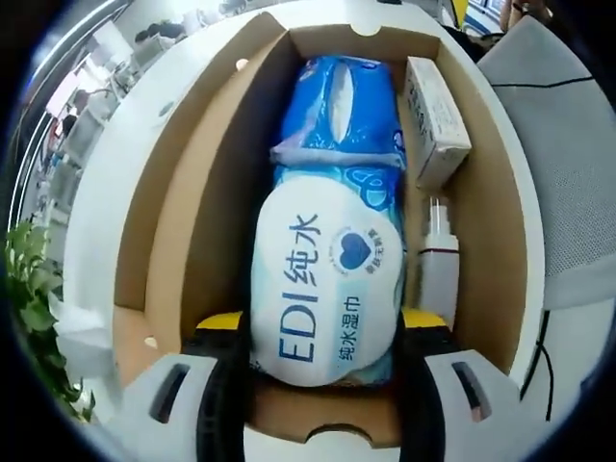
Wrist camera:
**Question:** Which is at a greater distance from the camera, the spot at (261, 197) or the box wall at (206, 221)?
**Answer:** the spot at (261, 197)

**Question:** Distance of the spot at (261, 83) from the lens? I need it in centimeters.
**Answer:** 11.4 centimeters

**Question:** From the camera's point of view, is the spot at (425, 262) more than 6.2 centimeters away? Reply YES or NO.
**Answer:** YES

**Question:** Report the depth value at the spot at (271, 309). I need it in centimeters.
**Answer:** 9.1 centimeters

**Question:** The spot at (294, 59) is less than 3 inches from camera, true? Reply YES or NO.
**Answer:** NO

